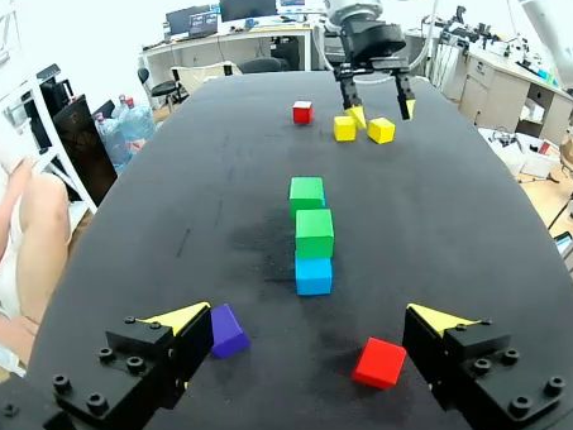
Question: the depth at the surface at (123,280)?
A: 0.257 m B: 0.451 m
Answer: A

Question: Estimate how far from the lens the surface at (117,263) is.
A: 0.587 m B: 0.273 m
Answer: B

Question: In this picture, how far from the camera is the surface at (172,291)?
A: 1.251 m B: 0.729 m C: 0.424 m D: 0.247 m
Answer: D

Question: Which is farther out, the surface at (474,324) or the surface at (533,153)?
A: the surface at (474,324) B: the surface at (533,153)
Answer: B

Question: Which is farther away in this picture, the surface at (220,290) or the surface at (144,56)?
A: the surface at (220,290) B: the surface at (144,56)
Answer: B

